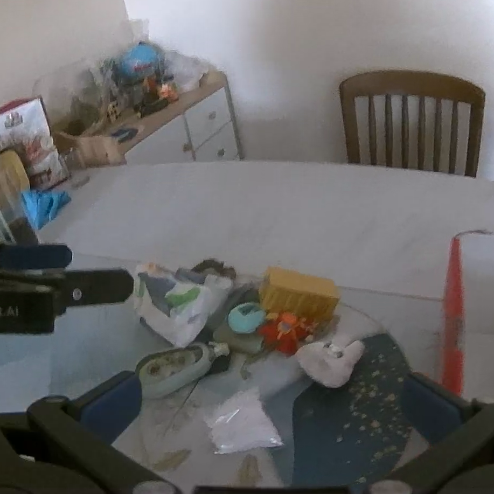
In the camera's frame, moving the printed white packet at x=175, y=303 to where the white plush at x=329, y=360 is takes 0.14 meters right, 0.05 meters down and 0.04 meters back.
In terms of distance from the viewer, the printed white packet at x=175, y=303 is, compared with the cluttered sideboard at x=175, y=120, closer.
To place the pale green case at x=175, y=370 at the orange toy at x=285, y=329, the robot would have to move it horizontally to the right in the image.
To get the white plush at x=329, y=360 to the position of the yellow box at x=299, y=292, move it in camera terms 0.02 meters left, 0.06 meters up and 0.04 meters forward.
Which way the white plush at x=329, y=360 moves to reach the cluttered sideboard at x=175, y=120, left or right in the image: left.
depth from camera, the cluttered sideboard at x=175, y=120 vs the pale green case at x=175, y=370: farther
the orange toy at x=285, y=329 is the destination; in depth from the camera, the cluttered sideboard at x=175, y=120 goes closer
